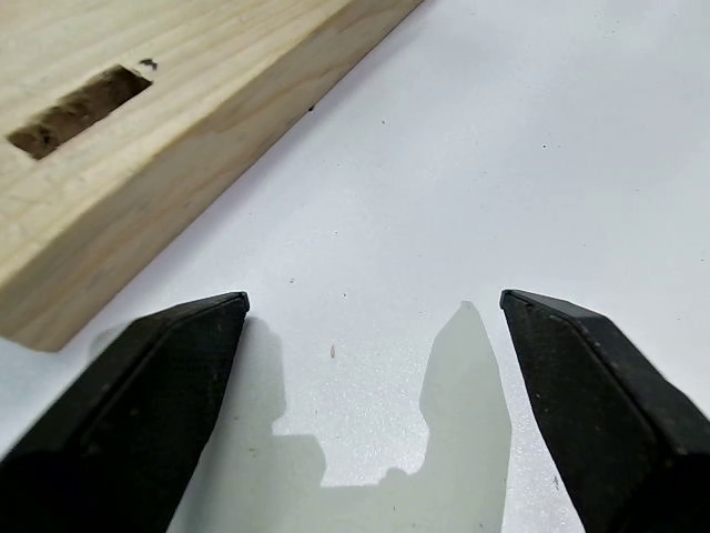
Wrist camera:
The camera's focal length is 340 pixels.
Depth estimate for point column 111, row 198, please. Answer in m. Point column 111, row 198 sits about 0.087 m away.
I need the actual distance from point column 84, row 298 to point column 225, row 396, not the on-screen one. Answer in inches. Looks like 1.9 in.
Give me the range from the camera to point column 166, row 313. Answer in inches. 2.9 in from the camera.
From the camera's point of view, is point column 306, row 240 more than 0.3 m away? no
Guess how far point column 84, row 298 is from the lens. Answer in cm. Its depth is about 9.6 cm.
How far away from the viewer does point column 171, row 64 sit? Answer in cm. Around 11.2 cm.
